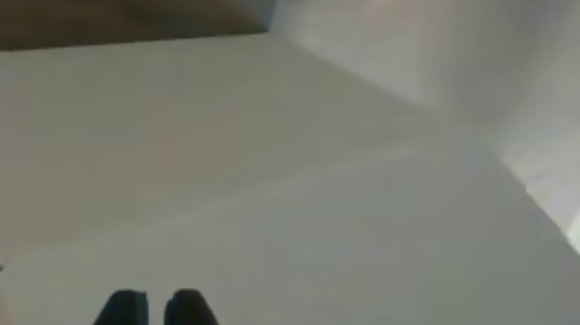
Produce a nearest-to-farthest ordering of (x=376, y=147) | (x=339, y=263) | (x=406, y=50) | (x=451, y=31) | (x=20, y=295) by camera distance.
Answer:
(x=20, y=295)
(x=339, y=263)
(x=376, y=147)
(x=406, y=50)
(x=451, y=31)

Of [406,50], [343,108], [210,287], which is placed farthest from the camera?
[406,50]

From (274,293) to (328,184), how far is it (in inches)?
1.89

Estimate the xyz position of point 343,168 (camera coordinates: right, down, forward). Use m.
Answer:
(0.015, 0.001, 0.214)

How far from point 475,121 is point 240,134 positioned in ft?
1.301

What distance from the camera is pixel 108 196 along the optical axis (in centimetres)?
16.1

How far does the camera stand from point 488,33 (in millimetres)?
509

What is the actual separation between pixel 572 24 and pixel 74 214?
0.571 metres

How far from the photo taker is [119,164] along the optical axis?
0.175 meters

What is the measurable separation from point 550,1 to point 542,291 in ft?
1.321

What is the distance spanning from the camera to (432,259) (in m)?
0.207

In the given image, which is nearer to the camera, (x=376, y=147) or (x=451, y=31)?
(x=376, y=147)

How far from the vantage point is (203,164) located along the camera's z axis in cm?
18.9

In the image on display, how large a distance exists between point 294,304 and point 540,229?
113mm

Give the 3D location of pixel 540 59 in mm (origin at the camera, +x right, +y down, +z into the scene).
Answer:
(200, -87, 615)

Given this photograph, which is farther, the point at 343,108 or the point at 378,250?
the point at 343,108

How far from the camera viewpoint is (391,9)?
0.394 metres

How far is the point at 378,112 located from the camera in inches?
10.44

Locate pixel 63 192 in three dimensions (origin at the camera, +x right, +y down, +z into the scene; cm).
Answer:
(-5.2, 0.7, 15.7)

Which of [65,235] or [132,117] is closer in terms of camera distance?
[65,235]

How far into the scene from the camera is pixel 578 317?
0.225 metres

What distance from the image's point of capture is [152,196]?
0.167 metres

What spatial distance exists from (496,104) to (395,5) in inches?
8.95
